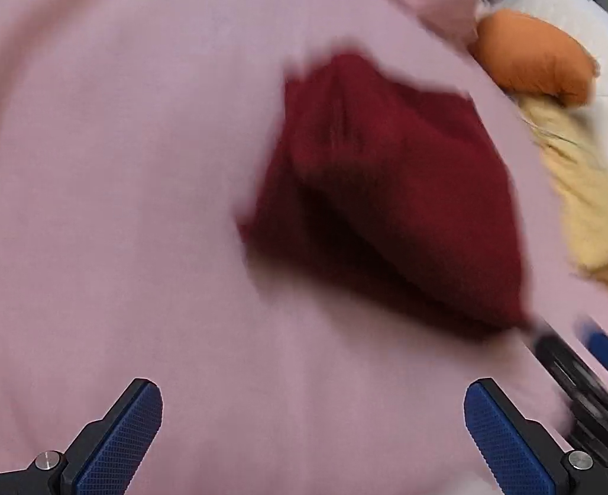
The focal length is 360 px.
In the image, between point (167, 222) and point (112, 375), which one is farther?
point (167, 222)

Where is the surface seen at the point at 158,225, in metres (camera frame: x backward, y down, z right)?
(-0.195, -0.014, -0.082)

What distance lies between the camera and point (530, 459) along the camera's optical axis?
0.062 meters

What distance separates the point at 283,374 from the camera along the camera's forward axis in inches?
8.34

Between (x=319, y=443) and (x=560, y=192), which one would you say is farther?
(x=560, y=192)

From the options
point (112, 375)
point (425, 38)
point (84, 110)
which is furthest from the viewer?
point (425, 38)

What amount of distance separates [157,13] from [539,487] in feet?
1.157

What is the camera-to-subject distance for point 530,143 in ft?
2.492

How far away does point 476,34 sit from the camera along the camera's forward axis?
0.753 meters

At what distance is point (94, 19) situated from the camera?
199 millimetres

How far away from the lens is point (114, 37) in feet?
0.680

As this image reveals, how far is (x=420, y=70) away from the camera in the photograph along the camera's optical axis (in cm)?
51.3

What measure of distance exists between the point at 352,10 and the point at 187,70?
35.3cm

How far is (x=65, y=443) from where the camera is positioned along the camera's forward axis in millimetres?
127

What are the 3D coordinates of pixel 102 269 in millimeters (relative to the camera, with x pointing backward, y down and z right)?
(-170, 10, -106)

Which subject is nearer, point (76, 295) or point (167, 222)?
point (76, 295)

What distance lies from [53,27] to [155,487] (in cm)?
30.1

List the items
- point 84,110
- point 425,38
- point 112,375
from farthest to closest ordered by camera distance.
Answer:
point 425,38
point 84,110
point 112,375

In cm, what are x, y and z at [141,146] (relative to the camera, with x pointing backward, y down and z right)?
(-20.0, -6.2, -9.8)

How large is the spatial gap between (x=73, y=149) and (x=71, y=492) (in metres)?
0.184

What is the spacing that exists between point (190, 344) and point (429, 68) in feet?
1.894

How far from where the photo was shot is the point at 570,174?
66.8cm
